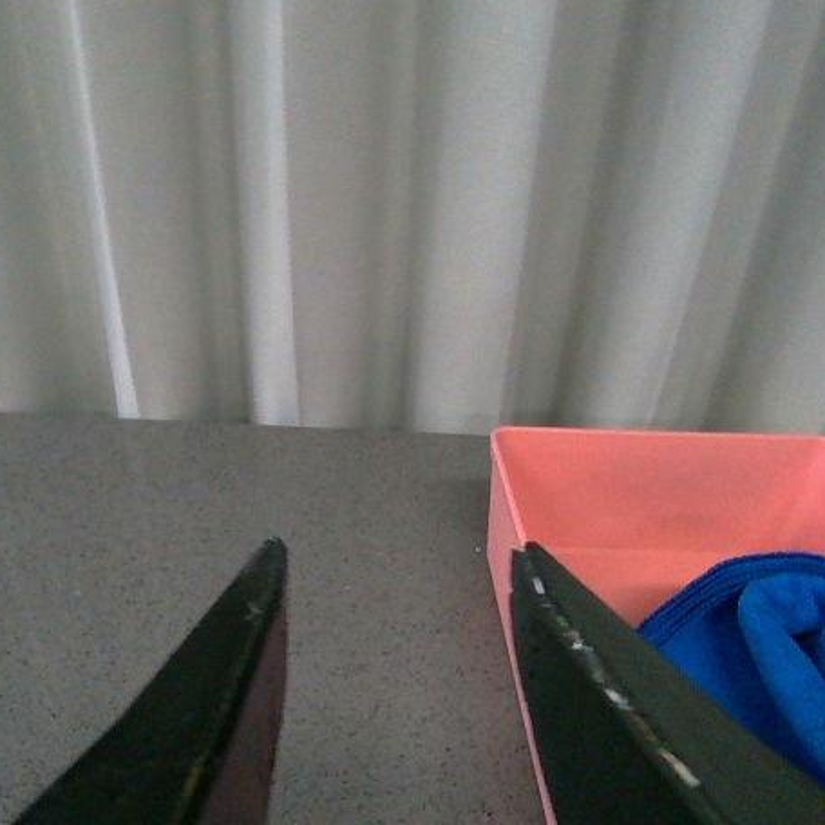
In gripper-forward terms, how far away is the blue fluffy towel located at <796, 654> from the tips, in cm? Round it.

18

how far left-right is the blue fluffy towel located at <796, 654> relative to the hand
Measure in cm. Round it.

right by 24

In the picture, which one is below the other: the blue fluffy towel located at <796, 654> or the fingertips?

the blue fluffy towel located at <796, 654>

